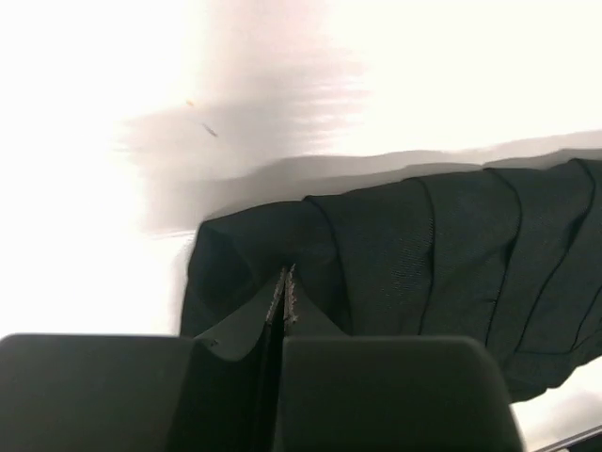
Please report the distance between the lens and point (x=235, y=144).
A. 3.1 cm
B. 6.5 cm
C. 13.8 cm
C. 13.8 cm
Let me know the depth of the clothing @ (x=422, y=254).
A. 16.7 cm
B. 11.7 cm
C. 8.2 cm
A. 16.7 cm
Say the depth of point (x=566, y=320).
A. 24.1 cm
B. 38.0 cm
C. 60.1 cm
A. 24.1 cm
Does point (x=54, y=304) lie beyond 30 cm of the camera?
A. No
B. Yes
A. No
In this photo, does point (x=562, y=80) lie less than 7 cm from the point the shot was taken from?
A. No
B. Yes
A. No
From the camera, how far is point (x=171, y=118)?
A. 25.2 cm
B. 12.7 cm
B. 12.7 cm
